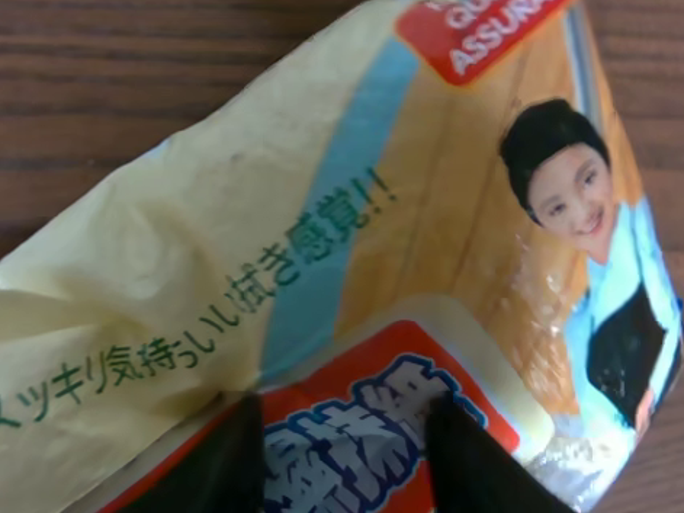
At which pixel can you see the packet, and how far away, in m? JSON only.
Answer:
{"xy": [310, 215], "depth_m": 0.086}

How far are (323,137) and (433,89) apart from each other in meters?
0.021

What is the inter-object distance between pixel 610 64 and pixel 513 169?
0.282 ft

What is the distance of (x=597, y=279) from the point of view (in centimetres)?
8.5

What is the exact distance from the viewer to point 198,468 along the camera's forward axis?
0.227ft

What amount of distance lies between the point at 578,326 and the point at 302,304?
5.0 centimetres

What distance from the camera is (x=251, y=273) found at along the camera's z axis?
8.7cm

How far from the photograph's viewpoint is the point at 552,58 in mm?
83

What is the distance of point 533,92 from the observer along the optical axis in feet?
0.272

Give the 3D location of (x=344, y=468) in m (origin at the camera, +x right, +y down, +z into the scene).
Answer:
(0.001, 0.039, 0.086)

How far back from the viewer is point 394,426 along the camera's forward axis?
0.085 metres

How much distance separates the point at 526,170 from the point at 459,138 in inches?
0.51

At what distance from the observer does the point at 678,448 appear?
0.465 feet

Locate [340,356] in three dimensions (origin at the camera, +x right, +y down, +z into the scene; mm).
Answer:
(0, 18, 86)

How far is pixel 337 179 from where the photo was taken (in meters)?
0.085
